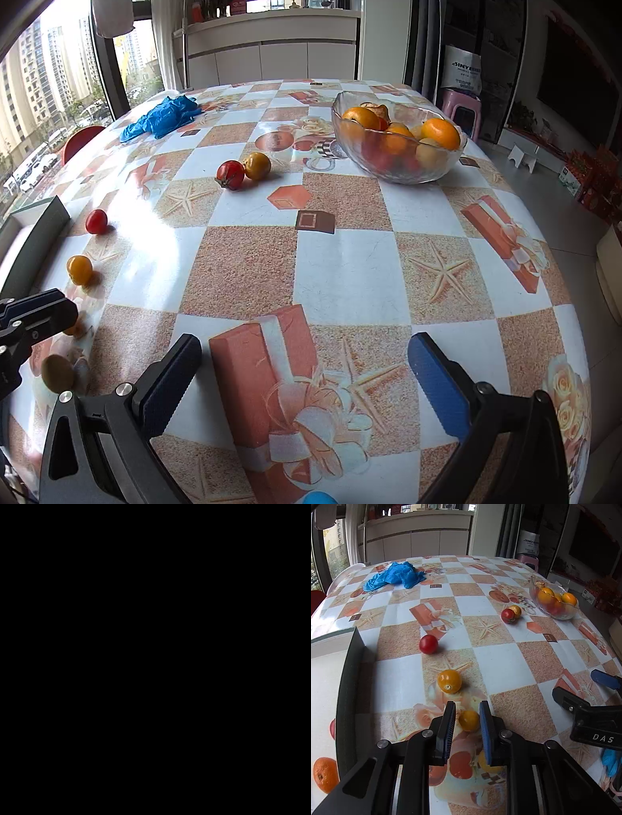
**Question:** Depth ordering question: the spot at x=161, y=365 in front of the spot at x=154, y=83 relative to the camera?
**Answer:** Yes.

**Question:** Compute the depth difference, the spot at x=359, y=248 minus the spot at x=329, y=431. [inches] Answer in a sentence.
**Answer:** It's 2.5 inches farther away.

**Question:** which is nearer, the spot at x=199, y=405 or the spot at x=364, y=191
Answer in a sentence.
**Answer:** The spot at x=199, y=405 is nearer.

**Question:** From the camera, how far is the spot at x=235, y=431, in inches? Tell me briefly.
**Answer:** About 3.3 inches.

**Question:** What distance is there between the spot at x=154, y=83 and the spot at x=161, y=365, in inches? Answer in a sentence.
**Answer:** They're about 76.3 inches apart.

